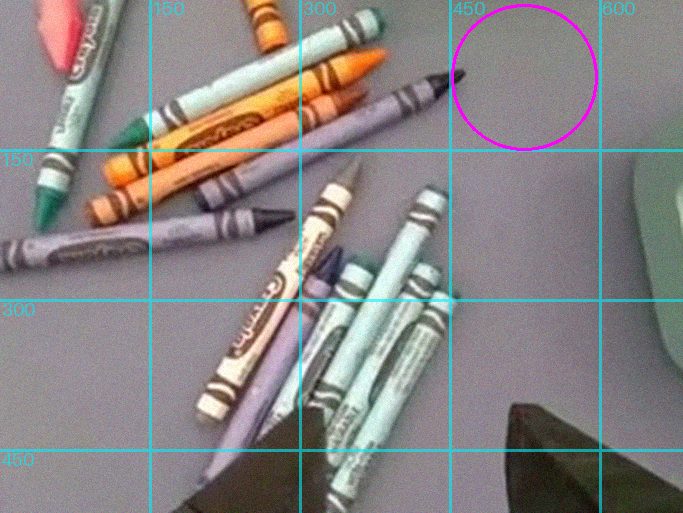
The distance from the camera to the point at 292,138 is 23.5 centimeters.
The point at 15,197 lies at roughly 22.7 centimeters from the camera.
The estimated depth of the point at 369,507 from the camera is 21.9 centimeters.
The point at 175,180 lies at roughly 22.5 centimeters from the camera.
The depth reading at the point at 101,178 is 23.0 centimeters.
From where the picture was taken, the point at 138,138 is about 22.8 centimeters away.
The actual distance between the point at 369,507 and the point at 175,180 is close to 11.2 centimeters.
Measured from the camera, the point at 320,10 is 24.4 centimeters away.
